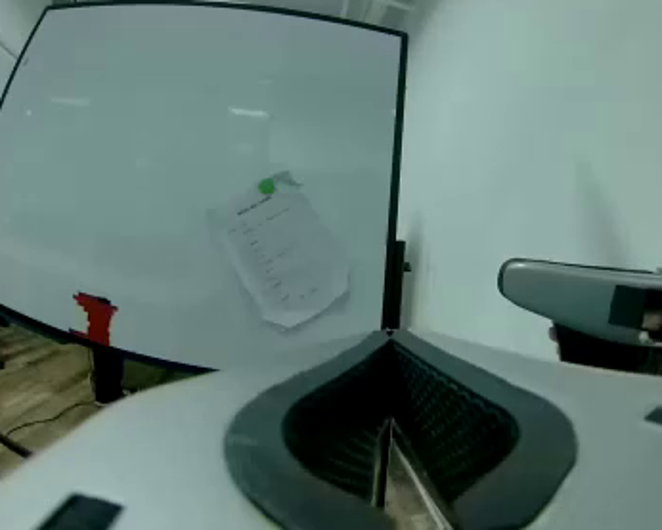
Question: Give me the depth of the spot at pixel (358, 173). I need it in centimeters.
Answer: 63 centimeters or so.

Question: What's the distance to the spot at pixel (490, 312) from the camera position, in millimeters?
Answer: I'd say 937 millimeters.

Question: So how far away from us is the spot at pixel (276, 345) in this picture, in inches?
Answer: Depth: 25 inches.

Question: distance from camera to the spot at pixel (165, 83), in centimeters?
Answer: 58 centimeters from the camera.

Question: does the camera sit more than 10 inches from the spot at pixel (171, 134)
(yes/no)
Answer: yes

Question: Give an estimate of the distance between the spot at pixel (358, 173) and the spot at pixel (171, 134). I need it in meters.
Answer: Around 0.45 meters.

